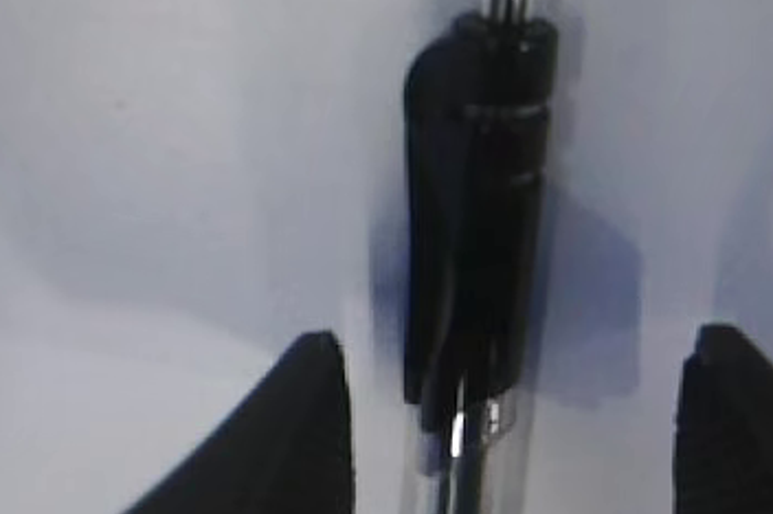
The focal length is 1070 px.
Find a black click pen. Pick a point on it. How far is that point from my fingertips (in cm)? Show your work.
Where the fingertips would meet: at (506, 361), depth ≈ 12.1 cm
Black click pen: at (479, 86), depth ≈ 11.0 cm
Ahead = object depth - fingertip depth = 11.0 - 12.1 = -1.1 cm
Right of the fingertips ≈ -0.3 cm
Down from the fingertips ≈ -3.0 cm
Straight-line distance = sqrt(ahead^2 + right^2 + down^2) = sqrt((-1.1)^2 + (-0.3)^2 + (-3.0)^2) = 3.2 cm
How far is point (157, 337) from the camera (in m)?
0.135
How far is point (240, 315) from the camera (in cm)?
13.3
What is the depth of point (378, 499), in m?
0.140
